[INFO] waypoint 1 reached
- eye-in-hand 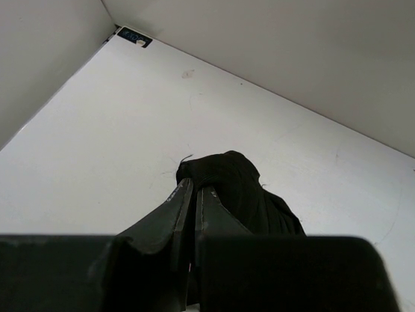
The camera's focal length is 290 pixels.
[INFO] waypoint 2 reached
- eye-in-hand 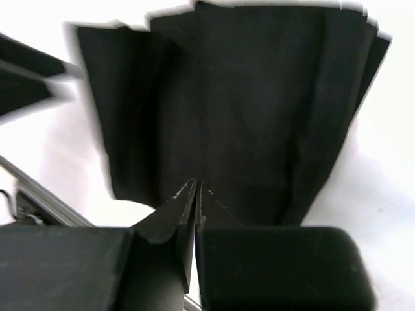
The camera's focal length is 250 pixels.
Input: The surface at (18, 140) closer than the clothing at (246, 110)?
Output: No.
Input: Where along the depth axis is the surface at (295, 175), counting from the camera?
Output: 8.3 inches.
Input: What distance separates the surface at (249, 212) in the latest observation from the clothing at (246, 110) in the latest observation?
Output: 3.7 inches.
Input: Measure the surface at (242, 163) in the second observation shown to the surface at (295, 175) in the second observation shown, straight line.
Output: 1.8 inches.
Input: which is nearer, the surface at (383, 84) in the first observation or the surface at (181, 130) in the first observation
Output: The surface at (383, 84) in the first observation.
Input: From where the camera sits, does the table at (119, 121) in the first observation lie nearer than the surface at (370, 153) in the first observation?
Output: No.
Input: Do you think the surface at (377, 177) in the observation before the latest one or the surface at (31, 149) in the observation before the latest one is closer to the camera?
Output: The surface at (377, 177) in the observation before the latest one.
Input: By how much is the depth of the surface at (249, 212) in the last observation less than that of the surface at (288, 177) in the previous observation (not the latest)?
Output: 13.2 inches.
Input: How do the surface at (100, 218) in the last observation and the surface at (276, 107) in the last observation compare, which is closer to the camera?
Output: The surface at (276, 107) in the last observation.
